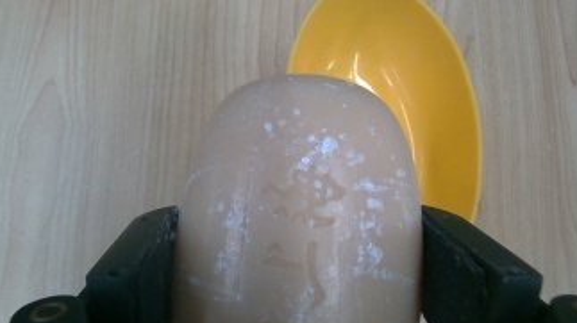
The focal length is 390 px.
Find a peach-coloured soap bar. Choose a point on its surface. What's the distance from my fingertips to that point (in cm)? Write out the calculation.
Where the fingertips would meet: at (294, 236), depth ≈ 11.2 cm
Peach-coloured soap bar: at (299, 250), depth ≈ 7.1 cm
Ahead = object depth - fingertip depth = 7.1 - 11.2 = -4.1 cm
Right of the fingertips ≈ -0.2 cm
Down from the fingertips ≈ 0.0 cm
Total distance = √(ahead² + right² + down²) = √((-4.1)² + (-0.2)² + 0.0²) = 4.1 cm
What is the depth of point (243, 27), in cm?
21.1
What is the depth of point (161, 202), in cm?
19.4
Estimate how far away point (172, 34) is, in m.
0.208
